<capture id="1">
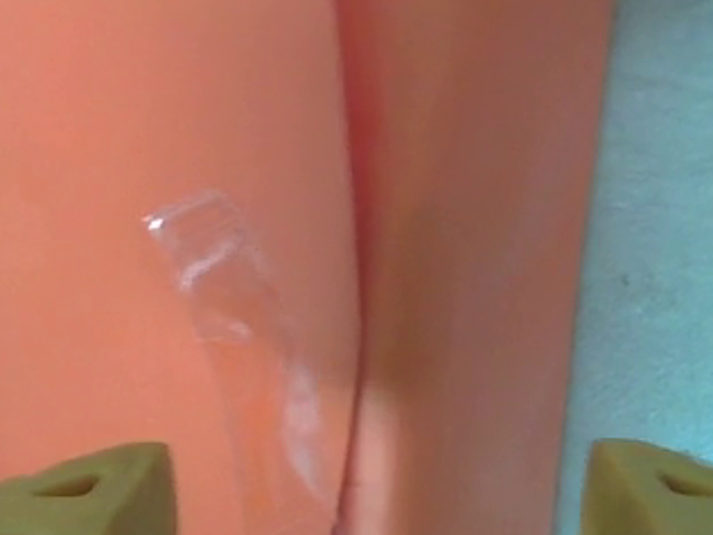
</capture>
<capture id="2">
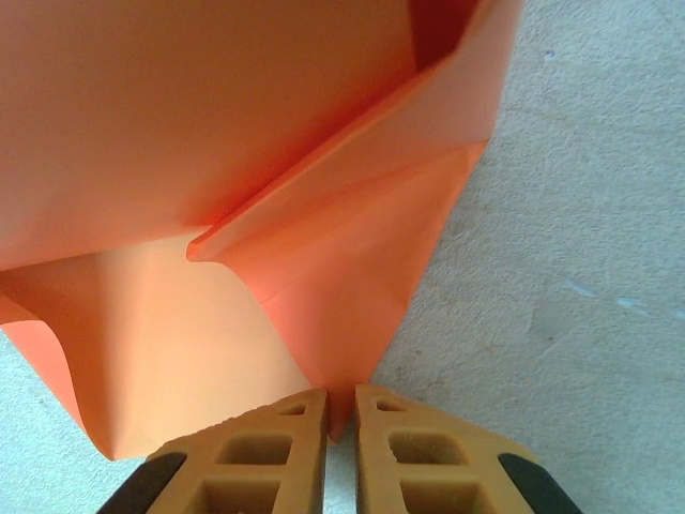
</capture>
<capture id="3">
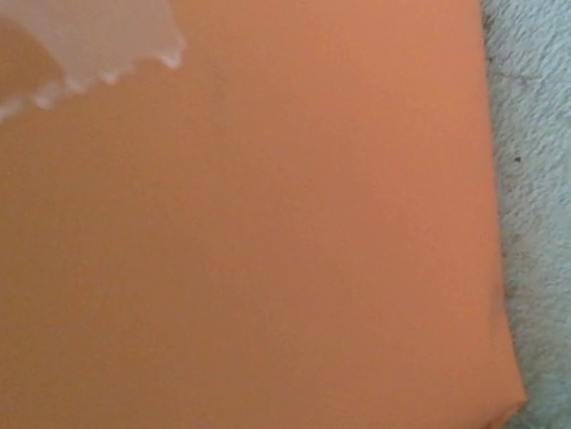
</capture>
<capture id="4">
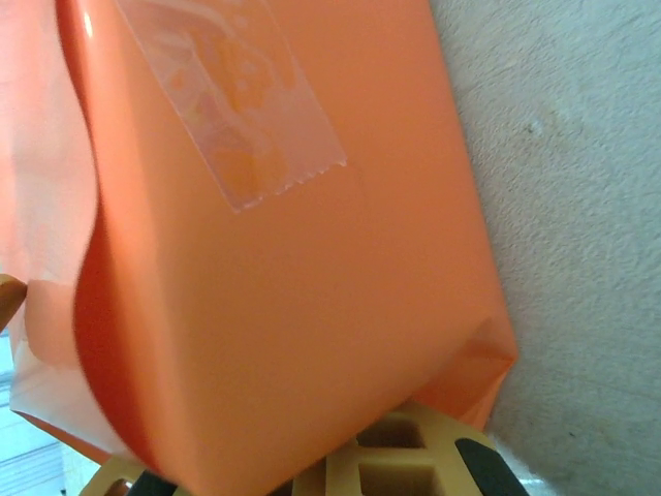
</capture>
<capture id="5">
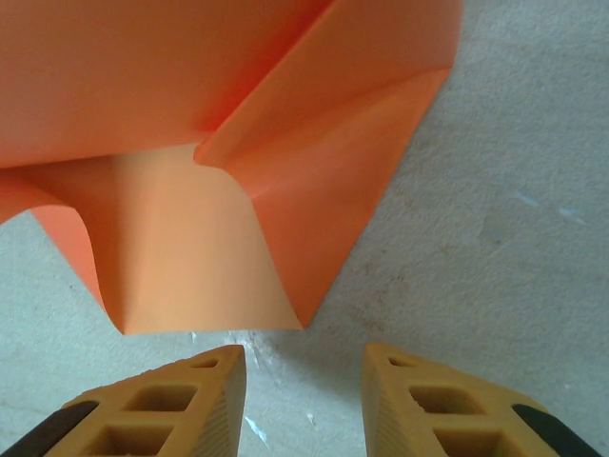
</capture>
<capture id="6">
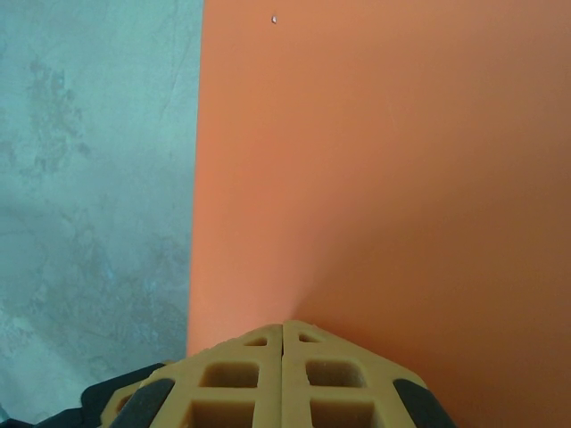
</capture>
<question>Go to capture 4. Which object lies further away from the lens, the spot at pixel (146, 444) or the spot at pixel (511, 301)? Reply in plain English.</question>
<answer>Seen from the camera, of the spot at pixel (146, 444) and the spot at pixel (511, 301) the further one is the spot at pixel (511, 301).</answer>
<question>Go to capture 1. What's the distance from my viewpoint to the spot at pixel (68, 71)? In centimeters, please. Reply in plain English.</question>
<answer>The spot at pixel (68, 71) has a depth from the camera of 12 cm.</answer>
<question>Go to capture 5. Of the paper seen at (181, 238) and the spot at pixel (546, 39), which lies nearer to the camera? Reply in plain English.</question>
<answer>Depth-wise, of the paper seen at (181, 238) and the spot at pixel (546, 39), the nearer is the spot at pixel (546, 39).</answer>
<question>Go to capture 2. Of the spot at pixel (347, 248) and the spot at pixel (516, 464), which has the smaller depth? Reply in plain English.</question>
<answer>Out of the spot at pixel (347, 248) and the spot at pixel (516, 464), closest to the camera is the spot at pixel (516, 464).</answer>
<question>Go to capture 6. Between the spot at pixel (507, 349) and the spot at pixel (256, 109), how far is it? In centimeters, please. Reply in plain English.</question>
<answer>A string stretched from the spot at pixel (256, 109) to the spot at pixel (507, 349) would measure 8 cm.</answer>
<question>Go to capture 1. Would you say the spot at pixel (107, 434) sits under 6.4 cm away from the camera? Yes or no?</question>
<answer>No.</answer>
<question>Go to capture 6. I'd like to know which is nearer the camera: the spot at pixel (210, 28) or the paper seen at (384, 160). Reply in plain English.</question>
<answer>Looking at the spot at pixel (210, 28) and the paper seen at (384, 160), what sits nearer the lens is the paper seen at (384, 160).</answer>
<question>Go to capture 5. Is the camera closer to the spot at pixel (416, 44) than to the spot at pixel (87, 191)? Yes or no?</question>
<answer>Yes.</answer>
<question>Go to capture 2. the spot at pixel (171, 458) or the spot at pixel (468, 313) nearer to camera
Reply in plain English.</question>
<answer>Between the spot at pixel (171, 458) and the spot at pixel (468, 313), the one closer to the camera is the spot at pixel (171, 458).</answer>
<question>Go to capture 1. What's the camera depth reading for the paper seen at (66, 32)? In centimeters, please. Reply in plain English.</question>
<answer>From where the picture was taken, the paper seen at (66, 32) is about 12 cm away.</answer>
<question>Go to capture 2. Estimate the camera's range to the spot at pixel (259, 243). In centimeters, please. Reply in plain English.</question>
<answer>The camera sees the spot at pixel (259, 243) at a depth of 9 cm.</answer>
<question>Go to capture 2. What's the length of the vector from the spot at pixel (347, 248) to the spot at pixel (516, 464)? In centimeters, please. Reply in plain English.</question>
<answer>A string stretched from the spot at pixel (347, 248) to the spot at pixel (516, 464) would measure 5 cm.</answer>
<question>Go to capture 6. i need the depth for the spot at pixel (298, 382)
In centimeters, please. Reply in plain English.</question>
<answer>The spot at pixel (298, 382) lies at roughly 6 cm from the camera.</answer>
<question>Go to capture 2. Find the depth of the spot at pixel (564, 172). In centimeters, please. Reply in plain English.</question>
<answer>Seen from the camera, the spot at pixel (564, 172) lies at a depth of 8 cm.</answer>
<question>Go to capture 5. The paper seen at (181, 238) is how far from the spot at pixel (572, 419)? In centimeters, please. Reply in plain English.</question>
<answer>As the crow flies, the spot at pixel (572, 419) to the paper seen at (181, 238) is 11 cm.</answer>
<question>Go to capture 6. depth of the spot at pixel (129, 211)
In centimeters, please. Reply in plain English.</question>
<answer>The z-distance from the camera to the spot at pixel (129, 211) is 25 cm.</answer>
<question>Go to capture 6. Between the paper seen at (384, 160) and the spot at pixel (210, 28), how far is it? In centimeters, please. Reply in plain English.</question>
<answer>Going straight from the spot at pixel (210, 28) to the paper seen at (384, 160) covers 7 cm.</answer>
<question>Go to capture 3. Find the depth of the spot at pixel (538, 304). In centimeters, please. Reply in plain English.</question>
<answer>The distance between the lens and the spot at pixel (538, 304) is 6 cm.</answer>
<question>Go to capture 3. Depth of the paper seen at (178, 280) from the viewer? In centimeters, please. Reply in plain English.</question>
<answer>From the look of it, the paper seen at (178, 280) is 5 cm from the camera.</answer>
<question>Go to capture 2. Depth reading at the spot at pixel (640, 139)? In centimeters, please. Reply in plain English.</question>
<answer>The estimated depth of the spot at pixel (640, 139) from the camera is 7 cm.</answer>
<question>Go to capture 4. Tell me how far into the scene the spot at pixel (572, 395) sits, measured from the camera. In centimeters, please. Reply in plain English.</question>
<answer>The z-distance from the camera to the spot at pixel (572, 395) is 8 cm.</answer>
